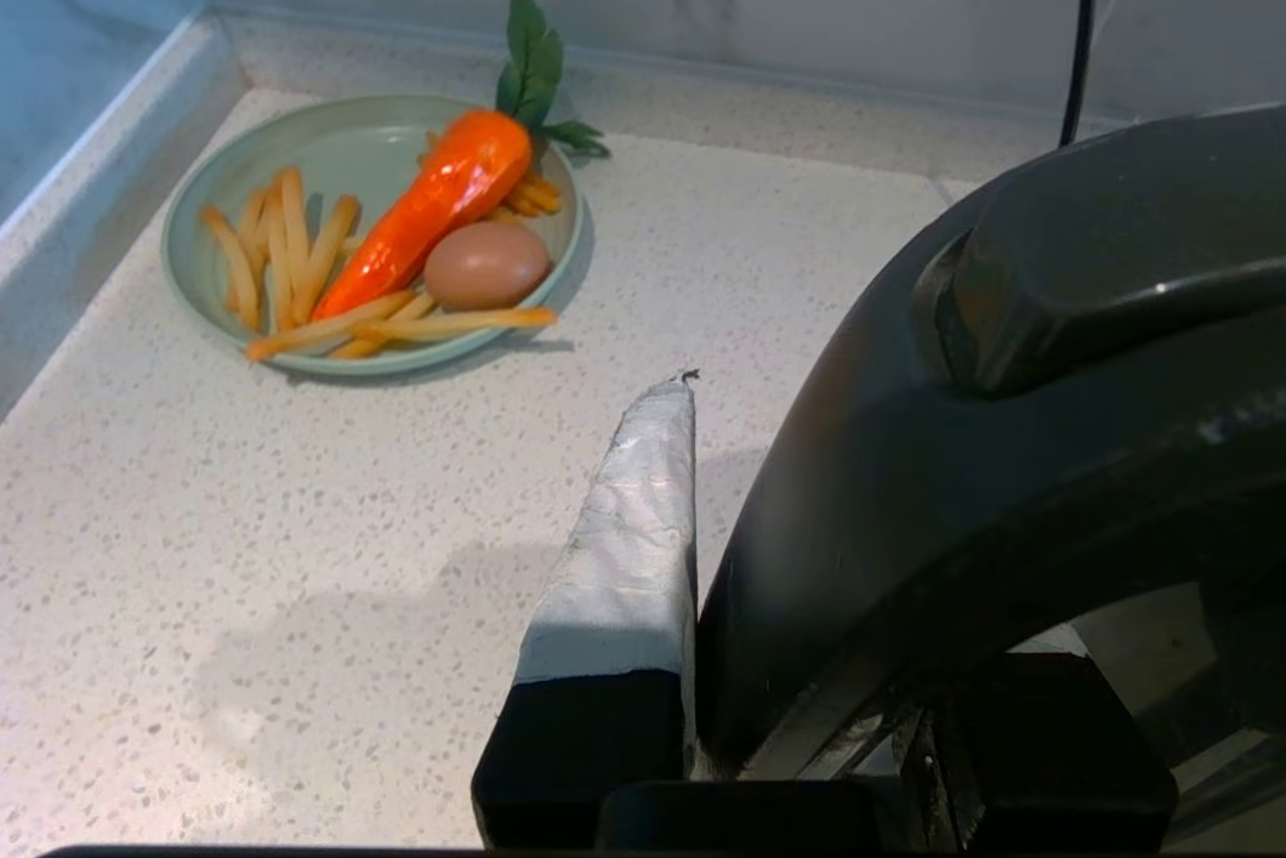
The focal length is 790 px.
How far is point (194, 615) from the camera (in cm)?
30.0
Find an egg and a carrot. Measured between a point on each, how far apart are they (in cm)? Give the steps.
Egg: at (488, 262), depth ~ 36.4 cm
Carrot: at (482, 155), depth ~ 39.2 cm
Gap across the image ~ 6.2 cm
Depth gap = 39.2 - 36.4 = 2.8 cm
Straight-line distance = sqrt(gap across the image**2 + depth gap**2) = sqrt(6.2**2 + 2.8**2) = 6.8 cm
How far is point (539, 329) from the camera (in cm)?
39.4
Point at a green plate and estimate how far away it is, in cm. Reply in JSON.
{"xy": [352, 141], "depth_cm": 44.2}
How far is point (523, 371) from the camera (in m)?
0.38
